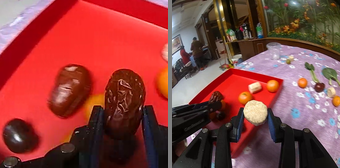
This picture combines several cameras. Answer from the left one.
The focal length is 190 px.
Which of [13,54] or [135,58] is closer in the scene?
[13,54]

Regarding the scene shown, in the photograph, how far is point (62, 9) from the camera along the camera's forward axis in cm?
23.3

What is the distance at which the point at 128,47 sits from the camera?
0.703ft

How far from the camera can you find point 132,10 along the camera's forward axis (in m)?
0.24

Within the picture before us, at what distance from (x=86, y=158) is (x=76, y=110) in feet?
0.31

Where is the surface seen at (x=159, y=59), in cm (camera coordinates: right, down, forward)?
(8.6, -2.7, 20.5)

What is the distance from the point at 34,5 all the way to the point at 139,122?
227 millimetres

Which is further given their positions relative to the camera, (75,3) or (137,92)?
(75,3)

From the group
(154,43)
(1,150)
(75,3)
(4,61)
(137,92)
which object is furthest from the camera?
(75,3)

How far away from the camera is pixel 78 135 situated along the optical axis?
97mm

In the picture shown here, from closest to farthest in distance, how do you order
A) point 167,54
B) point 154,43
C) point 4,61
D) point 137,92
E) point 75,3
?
point 137,92 → point 4,61 → point 167,54 → point 154,43 → point 75,3

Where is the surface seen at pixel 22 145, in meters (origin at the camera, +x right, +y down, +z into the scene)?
(-0.050, 0.048, 0.139)

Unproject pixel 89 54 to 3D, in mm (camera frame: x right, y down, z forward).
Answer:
(5, -33, 209)

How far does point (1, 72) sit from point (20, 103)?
3.6 centimetres

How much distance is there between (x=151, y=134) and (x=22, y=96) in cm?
13.2

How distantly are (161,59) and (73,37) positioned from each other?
0.349 ft

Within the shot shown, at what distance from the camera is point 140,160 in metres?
0.15

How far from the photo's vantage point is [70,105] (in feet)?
0.52

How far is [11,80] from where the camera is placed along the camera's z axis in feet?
0.62

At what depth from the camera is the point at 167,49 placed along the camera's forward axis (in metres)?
0.19

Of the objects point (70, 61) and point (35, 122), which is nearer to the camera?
point (35, 122)

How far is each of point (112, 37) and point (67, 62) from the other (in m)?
0.06

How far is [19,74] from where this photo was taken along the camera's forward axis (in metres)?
0.19
